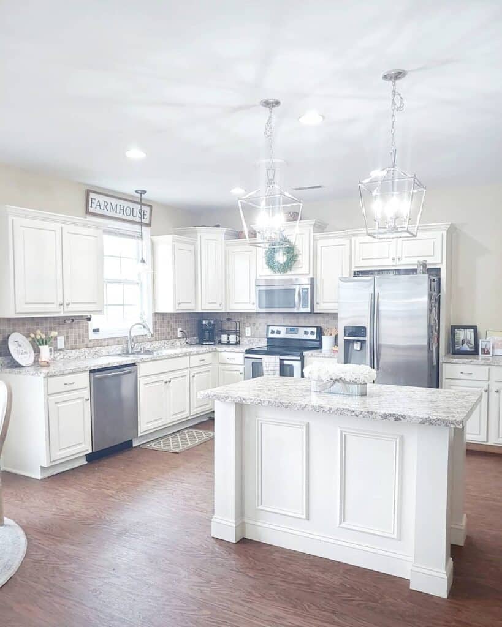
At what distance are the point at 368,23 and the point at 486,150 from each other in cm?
229

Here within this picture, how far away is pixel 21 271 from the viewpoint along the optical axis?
13.1 ft

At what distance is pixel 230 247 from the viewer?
20.3 ft

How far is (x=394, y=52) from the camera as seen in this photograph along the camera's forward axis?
236 centimetres

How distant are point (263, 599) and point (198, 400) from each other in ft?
11.4

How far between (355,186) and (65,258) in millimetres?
3049

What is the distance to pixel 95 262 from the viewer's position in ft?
15.3

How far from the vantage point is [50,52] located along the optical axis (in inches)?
93.1

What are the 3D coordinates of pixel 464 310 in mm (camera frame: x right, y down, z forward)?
(2323, -37, 5250)

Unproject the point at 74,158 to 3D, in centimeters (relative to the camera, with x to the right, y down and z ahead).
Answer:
(-149, -131, 408)

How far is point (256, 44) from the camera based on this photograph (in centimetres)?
230

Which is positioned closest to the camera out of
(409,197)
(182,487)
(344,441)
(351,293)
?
(409,197)

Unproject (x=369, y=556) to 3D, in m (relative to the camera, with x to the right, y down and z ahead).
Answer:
(0.64, 1.32, 2.62)

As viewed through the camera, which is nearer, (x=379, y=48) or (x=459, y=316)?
(x=379, y=48)

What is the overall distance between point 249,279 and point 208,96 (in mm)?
3304

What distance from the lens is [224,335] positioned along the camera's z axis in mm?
6508

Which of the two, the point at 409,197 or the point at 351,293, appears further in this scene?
the point at 351,293

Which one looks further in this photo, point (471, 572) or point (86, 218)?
point (86, 218)

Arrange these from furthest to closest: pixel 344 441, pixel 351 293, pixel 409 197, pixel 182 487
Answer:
pixel 351 293 → pixel 182 487 → pixel 344 441 → pixel 409 197

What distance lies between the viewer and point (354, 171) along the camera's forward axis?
4551 millimetres

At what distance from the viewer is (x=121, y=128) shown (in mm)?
3395

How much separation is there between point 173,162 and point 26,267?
154 cm

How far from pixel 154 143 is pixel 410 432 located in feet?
9.10
